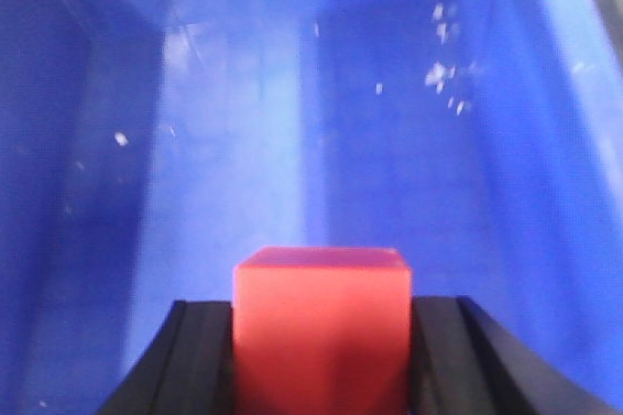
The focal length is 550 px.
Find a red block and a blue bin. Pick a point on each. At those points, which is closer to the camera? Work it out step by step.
Red block: pixel (321, 317), depth ~ 10.3 cm
Blue bin: pixel (186, 107), depth ~ 44.5 cm
Depths: 10.3 < 44.5
Closer to the camera: red block
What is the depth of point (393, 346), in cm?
10.4
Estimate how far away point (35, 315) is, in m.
0.368
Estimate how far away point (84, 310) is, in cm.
36.9
